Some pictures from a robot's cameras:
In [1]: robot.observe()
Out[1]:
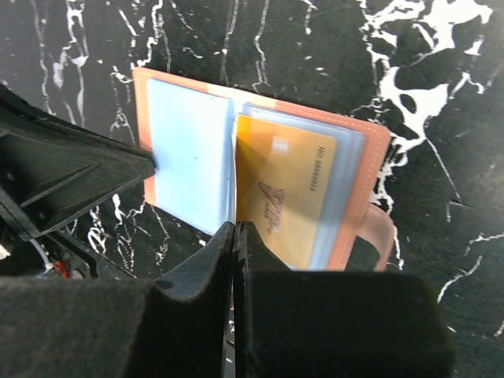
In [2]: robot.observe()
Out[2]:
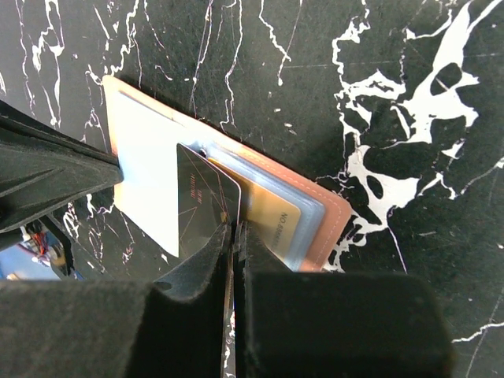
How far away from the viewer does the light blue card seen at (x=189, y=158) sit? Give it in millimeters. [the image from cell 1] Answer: Roughly 199 mm.
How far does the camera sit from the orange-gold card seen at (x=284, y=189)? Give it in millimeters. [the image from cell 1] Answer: That's 169 mm.
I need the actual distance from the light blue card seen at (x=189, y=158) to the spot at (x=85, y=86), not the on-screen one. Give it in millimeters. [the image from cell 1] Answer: Estimated: 112 mm.
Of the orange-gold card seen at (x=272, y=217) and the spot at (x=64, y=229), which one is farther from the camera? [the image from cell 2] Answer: The spot at (x=64, y=229), I'd say.
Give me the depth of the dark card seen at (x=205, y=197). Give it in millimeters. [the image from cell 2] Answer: Approximately 161 mm.
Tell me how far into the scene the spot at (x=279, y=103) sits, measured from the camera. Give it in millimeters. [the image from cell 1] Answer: Approximately 160 mm.
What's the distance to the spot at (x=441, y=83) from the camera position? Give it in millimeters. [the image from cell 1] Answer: Roughly 125 mm from the viewpoint.
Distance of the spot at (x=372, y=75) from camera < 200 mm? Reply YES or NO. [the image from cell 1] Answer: YES
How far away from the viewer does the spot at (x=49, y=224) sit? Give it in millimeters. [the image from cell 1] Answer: Somewhere near 190 mm.
